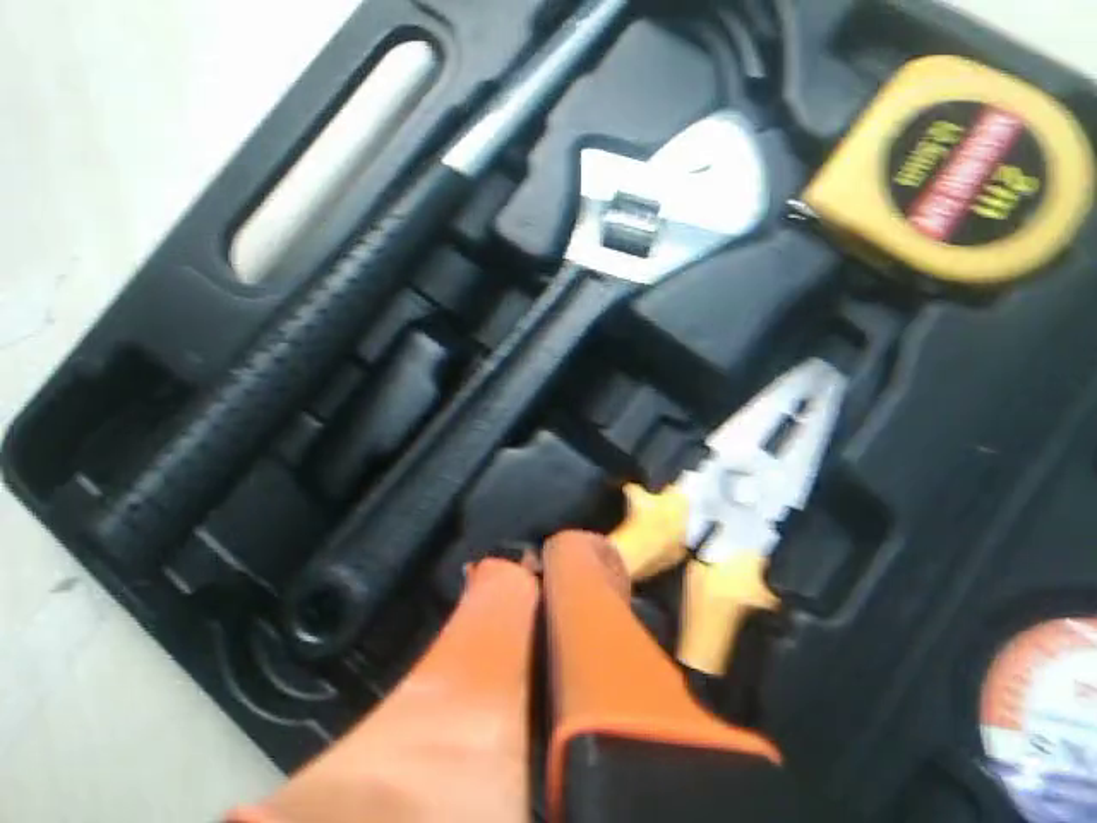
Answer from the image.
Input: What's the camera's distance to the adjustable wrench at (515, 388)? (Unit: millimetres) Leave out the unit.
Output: 228
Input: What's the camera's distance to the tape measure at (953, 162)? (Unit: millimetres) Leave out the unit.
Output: 221
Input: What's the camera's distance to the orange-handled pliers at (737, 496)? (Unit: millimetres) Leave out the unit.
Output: 218
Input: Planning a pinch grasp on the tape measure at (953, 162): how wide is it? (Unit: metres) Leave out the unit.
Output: 0.060
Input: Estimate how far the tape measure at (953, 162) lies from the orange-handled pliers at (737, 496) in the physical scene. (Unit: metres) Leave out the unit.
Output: 0.103
